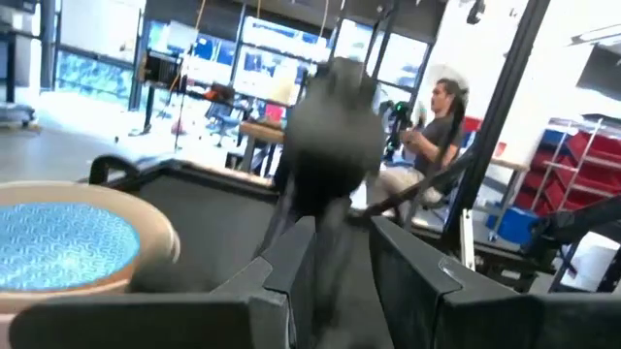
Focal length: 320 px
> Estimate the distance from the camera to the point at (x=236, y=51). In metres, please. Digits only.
4.09
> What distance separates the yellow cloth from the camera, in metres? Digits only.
Yellow cloth not visible.
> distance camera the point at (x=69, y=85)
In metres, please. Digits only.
4.03
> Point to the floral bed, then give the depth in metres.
Not in view.
